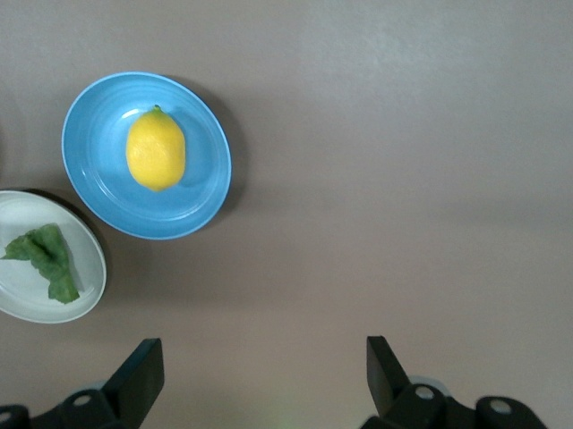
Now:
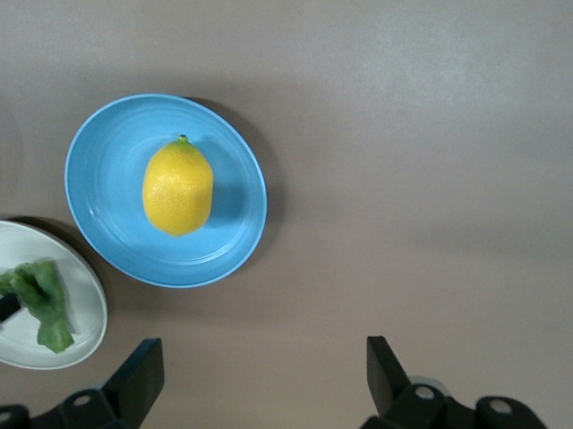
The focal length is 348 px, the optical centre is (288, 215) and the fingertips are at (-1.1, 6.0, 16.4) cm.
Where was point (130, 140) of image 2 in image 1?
[115, 114]
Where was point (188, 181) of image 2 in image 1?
[161, 140]
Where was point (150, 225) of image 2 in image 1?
[134, 183]
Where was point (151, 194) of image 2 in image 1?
[133, 153]
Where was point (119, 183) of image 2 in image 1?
[107, 150]
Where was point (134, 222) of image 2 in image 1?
[121, 183]
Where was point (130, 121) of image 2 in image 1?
[114, 97]
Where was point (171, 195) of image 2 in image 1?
[149, 152]
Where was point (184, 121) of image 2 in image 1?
[159, 95]
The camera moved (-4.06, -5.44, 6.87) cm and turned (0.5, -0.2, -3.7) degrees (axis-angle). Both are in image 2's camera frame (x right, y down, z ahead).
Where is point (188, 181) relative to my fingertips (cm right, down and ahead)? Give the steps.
Match in image 1: (161, 140)
Lens distortion: small
Corrected for the turn = (161, 140) rotated by (-0.5, 0.2, 3.7) degrees = (168, 135)
Shift in y = 135 - 181 = -46 px
Pixels from centre = 135 - 215 = -80 px
Depth = (focal length * move down - pixels from centre * move ahead) / shift = (348 * (-5.44) - (-80) * 6.87) / (-46) = (-1893.12 - (-549.6)) / (-46) = -1343.52 / (-46) = 29.2 cm
Right of the camera = (x - centre x) * depth / focal length = (188 - 288) * 29.2 / 348 = -8.4 cm
Down from the camera = (y - centre y) * depth / focal length = (181 - 215) * 29.2 / 348 = -2.9 cm
From the fingertips = (right, down, depth) - fingertips = (-8.4, -2.9, 29.2) - (-1.1, 6.0, 16.4) = (-7.3, -8.9, 12.8) cm
Between the fingers? no
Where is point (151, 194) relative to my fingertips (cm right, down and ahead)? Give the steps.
Match in image 1: (133, 153)
Lens distortion: small
Corrected for the turn = (133, 153) rotated by (-0.5, 0.2, 3.7) degrees = (139, 146)
Shift in y = 146 - 194 = -48 px
Pixels from centre = 146 - 215 = -69 px
Depth = (focal length * move down - pixels from centre * move ahead) / shift = (348 * (-5.44) - (-69) * 6.87) / (-48) = (-1893.12 - (-474.03)) / (-48) = -1419.09 / (-48) = 29.6 cm
Right of the camera = (x - centre x) * depth / focal length = (151 - 288) * 29.6 / 348 = -11.7 cm
Down from the camera = (y - centre y) * depth / focal length = (194 - 215) * 29.6 / 348 = -1.8 cm
From the fingertips = (right, down, depth) - fingertips = (-11.7, -1.8, 29.6) - (-1.1, 6.0, 16.4) = (-10.6, -7.8, 13.2) cm
Between the fingers? no
